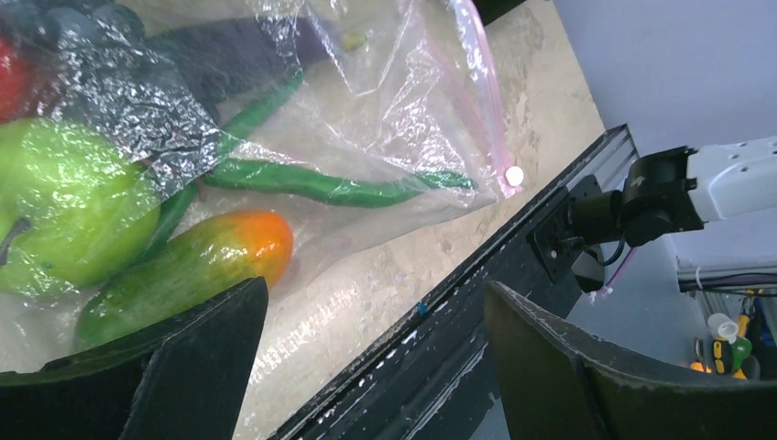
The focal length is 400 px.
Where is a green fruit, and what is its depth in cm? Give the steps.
Location: (79, 202)
Endpoints: (79, 125), (79, 288)
Size in pixels = 288 - 125 = 163 px
Physical size ≈ 6.9 cm
Depth = focal length · physical size / size in pixels = 400 · 6.9 / 163 = 16.9 cm
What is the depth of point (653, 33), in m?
0.609
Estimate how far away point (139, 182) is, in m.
0.179
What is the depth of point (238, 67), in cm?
20.8
